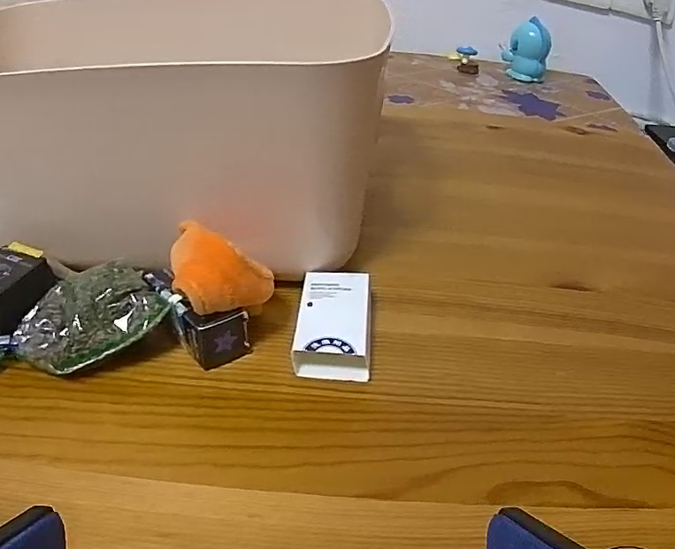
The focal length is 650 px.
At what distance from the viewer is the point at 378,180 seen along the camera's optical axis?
1.490ft

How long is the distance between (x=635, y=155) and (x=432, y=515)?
43.7 centimetres

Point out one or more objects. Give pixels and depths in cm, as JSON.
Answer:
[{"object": "orange plush", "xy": [219, 269], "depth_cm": 26.9}, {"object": "white box", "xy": [332, 325], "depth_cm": 29.1}, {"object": "blue figurine", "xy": [528, 49], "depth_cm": 67.1}, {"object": "beige plastic bin", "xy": [131, 137], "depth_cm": 28.0}, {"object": "small dark box", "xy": [215, 342], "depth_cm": 28.3}]

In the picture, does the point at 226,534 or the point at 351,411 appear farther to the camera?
the point at 351,411

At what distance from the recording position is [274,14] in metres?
0.440

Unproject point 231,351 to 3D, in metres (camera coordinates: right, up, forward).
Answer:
(-0.047, -0.034, 0.289)

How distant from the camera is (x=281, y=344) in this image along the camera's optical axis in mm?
304

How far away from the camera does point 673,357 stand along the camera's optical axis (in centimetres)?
31.0

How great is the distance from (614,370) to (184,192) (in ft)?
0.723

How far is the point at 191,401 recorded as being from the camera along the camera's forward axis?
0.269 m

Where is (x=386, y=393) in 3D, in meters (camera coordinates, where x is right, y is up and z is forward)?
(0.021, -0.050, 0.279)

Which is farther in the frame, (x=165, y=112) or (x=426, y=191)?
(x=426, y=191)

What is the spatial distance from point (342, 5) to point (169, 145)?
210 millimetres

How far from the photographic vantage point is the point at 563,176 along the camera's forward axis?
48.6cm

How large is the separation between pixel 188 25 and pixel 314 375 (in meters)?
0.294

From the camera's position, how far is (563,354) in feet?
1.008

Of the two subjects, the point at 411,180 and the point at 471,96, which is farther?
the point at 471,96

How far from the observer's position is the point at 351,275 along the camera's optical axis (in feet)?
1.059
